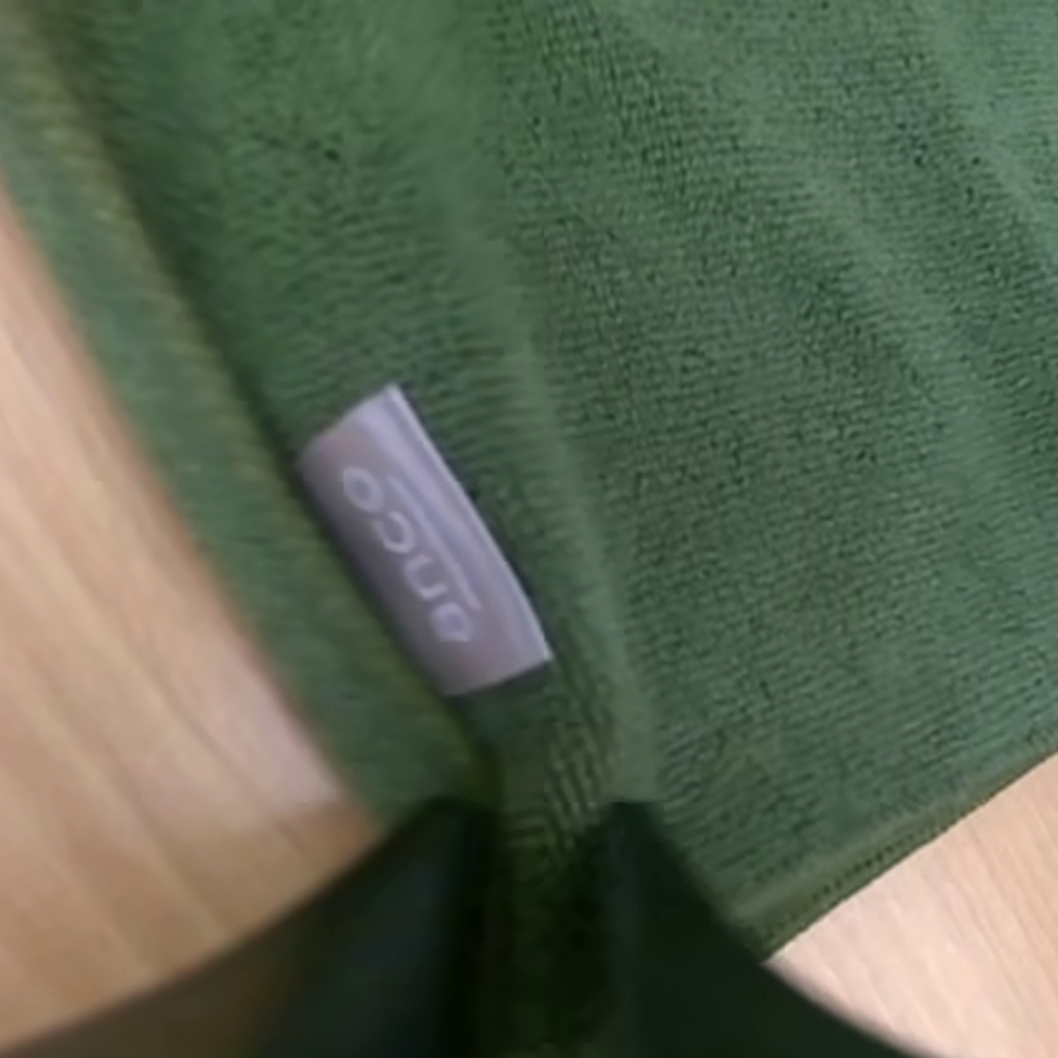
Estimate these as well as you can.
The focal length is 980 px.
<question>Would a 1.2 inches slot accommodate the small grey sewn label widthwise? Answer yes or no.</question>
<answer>Yes</answer>
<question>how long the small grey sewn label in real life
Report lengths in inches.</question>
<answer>1.4</answer>
